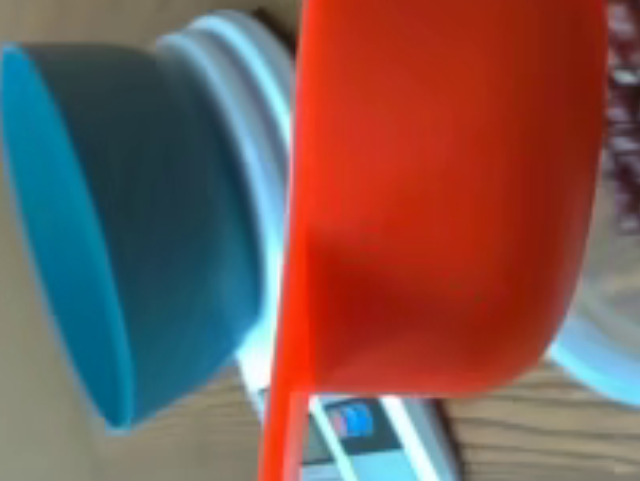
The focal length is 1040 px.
The camera sees the point at (39, 345) at a depth of 1168mm.
The straight-line distance between the point at (90, 141) and the point at (55, 199) is 151mm.
The point at (619, 336) appears at a camera distance of 176mm.
The camera sees the point at (74, 103) at a depth of 364mm.
The segment joining the point at (74, 103) and the point at (281, 186) has a length of 81mm.
Measured from the camera, the farther of the point at (55, 199) and the point at (281, 186) is the point at (55, 199).
The point at (90, 141) has a depth from the camera of 359mm.
